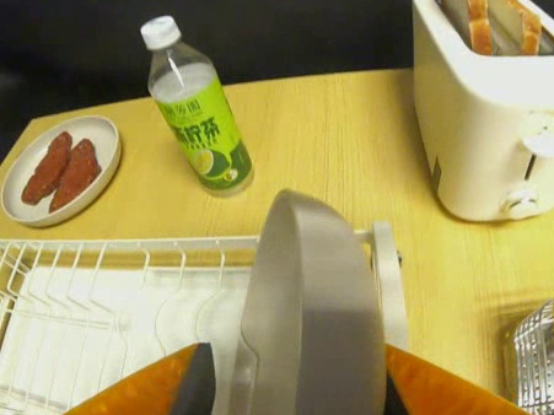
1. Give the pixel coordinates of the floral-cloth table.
This photo doesn't show any floral-cloth table.
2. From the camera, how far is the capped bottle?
318 mm
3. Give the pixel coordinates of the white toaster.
column 504, row 111
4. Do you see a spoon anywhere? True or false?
false
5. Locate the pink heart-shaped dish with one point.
There isn't a pink heart-shaped dish in this view.
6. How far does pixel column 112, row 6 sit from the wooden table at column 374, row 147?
432 mm
